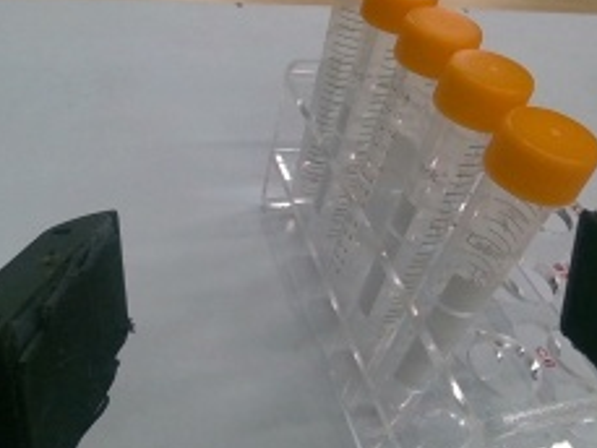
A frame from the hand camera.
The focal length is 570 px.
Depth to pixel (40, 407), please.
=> 2.6 in
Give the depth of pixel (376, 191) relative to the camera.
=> 6.7 in
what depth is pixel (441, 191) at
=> 5.8 in
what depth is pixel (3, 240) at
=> 8.8 in
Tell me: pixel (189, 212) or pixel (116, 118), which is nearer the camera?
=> pixel (189, 212)
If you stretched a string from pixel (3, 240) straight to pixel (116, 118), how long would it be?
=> 3.8 in
